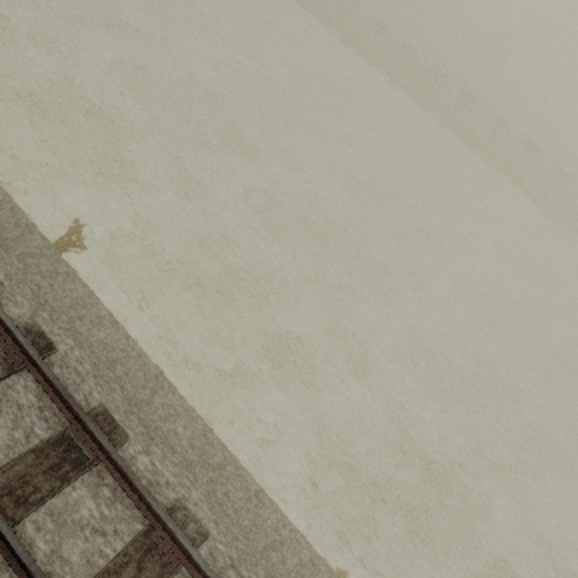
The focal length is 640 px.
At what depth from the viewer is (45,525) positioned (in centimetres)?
618

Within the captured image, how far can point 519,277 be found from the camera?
24.1 meters

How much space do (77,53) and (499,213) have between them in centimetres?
1894

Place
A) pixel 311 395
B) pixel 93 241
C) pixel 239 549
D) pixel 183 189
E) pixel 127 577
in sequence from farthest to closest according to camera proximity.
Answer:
pixel 183 189 > pixel 311 395 > pixel 93 241 > pixel 239 549 > pixel 127 577

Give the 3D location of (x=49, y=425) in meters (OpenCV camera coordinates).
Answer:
(-2.72, 1.53, 6.91)

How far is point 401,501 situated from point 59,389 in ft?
23.5

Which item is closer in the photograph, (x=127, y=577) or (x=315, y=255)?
(x=127, y=577)

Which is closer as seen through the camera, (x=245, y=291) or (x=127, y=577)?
(x=127, y=577)

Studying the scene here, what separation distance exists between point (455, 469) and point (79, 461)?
8936mm

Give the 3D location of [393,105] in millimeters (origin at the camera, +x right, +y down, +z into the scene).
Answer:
(4536, -8625, 30853)

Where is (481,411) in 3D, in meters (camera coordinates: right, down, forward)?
(4.15, 2.71, 15.99)

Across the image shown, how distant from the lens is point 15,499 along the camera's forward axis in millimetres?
6070

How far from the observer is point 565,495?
15.6 meters

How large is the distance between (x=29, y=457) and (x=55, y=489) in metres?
0.43

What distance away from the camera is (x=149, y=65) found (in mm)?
18215

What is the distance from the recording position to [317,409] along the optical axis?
12.4 metres

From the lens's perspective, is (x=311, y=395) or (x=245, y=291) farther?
(x=245, y=291)

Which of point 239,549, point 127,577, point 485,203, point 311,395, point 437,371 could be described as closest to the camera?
point 127,577

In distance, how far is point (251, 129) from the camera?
19.4 metres

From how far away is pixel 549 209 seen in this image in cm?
3216
